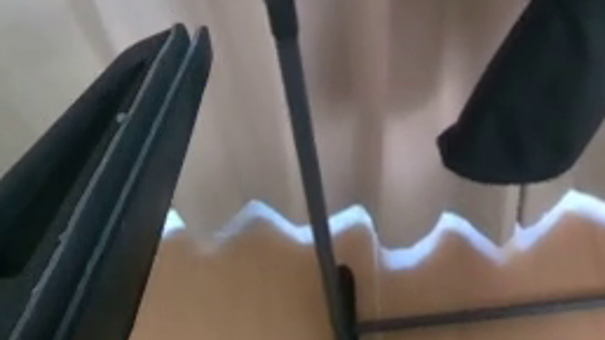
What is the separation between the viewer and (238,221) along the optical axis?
61.26 inches

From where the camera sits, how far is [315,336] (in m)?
1.433

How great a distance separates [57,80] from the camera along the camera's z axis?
1.285m

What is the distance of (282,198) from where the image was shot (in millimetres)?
1477

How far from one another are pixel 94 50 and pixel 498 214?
75.4cm

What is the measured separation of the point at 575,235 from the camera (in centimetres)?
147.5

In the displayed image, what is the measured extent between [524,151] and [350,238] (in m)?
0.896

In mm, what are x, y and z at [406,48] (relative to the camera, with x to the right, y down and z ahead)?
(158, -185, 1148)

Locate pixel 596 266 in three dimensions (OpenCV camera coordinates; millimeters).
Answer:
(558, 186, 1423)

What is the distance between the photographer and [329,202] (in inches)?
57.57

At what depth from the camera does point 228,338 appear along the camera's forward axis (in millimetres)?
1463

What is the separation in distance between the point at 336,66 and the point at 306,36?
3.15 inches

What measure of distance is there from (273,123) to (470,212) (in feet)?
1.418

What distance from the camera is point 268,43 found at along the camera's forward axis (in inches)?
45.80

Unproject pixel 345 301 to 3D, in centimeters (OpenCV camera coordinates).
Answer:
(8.3, 23.6, 144.0)

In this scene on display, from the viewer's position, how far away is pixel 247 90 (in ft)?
4.128

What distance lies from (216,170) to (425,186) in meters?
0.377

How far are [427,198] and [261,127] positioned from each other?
34.6cm
